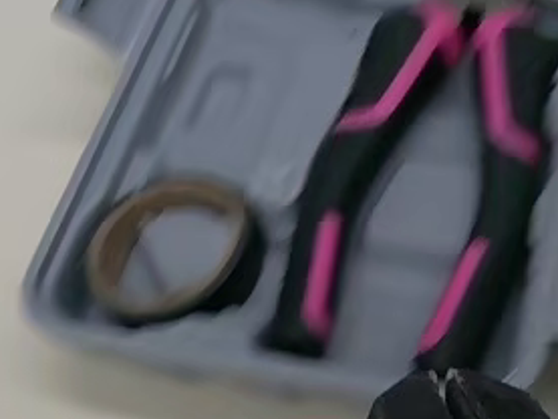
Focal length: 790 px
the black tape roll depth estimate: 180 millimeters
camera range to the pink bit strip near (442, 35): 195 millimeters
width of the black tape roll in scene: 43 millimeters
